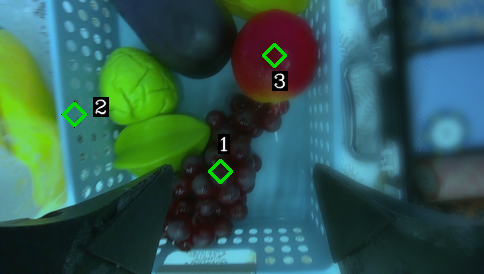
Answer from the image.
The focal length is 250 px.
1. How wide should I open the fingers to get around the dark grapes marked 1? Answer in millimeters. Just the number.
19
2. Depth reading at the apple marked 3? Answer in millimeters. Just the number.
179
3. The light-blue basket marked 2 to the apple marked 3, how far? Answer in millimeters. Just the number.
165
